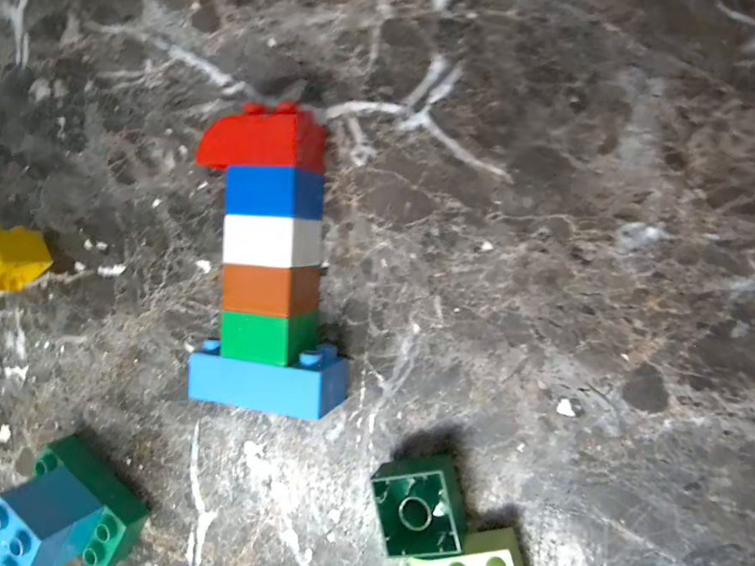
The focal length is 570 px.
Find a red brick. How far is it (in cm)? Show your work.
Pixel: (261, 139)
Edge pixels: (204, 134), (326, 140)
Size in pixels = √((326 − 204)² + (140 − 134)²) = 122 px
True size ≈ 5.2 cm
Depth = focal length × true size ÷ size in pixels = 570 × 5.2 ÷ 122 = 24.3 cm
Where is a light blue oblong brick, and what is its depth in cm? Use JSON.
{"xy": [268, 384], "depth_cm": 24.0}
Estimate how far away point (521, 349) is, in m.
0.23
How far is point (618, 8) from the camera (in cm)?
21.4
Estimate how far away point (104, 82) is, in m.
0.30
